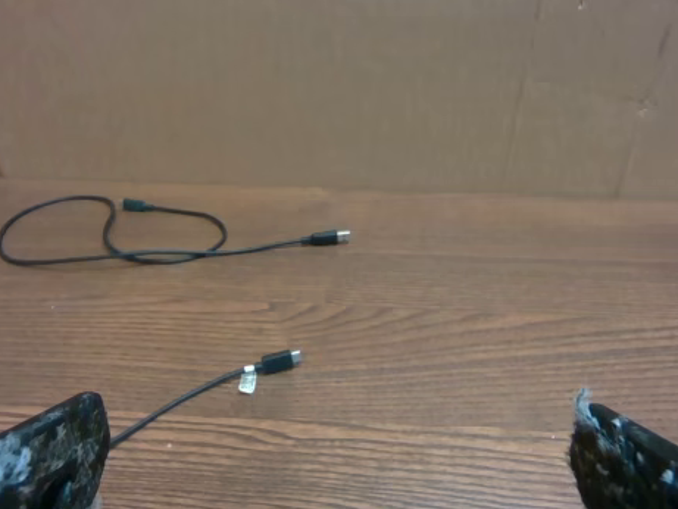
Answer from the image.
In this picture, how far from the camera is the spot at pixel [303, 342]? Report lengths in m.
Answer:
0.363 meters
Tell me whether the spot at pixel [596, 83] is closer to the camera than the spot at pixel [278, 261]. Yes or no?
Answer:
no
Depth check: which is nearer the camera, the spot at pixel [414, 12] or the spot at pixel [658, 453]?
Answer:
the spot at pixel [658, 453]
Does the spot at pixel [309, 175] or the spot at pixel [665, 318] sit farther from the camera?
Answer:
the spot at pixel [309, 175]
